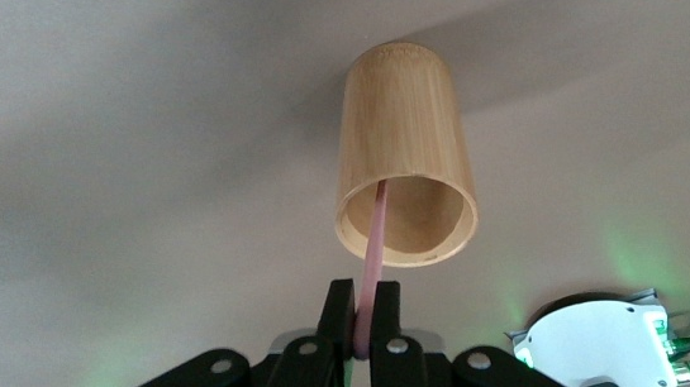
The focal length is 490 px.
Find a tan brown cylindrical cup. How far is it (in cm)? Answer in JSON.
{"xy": [401, 129], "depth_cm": 27.1}
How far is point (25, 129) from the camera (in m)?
0.378
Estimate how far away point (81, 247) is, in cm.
47.5
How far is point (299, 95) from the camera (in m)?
0.368
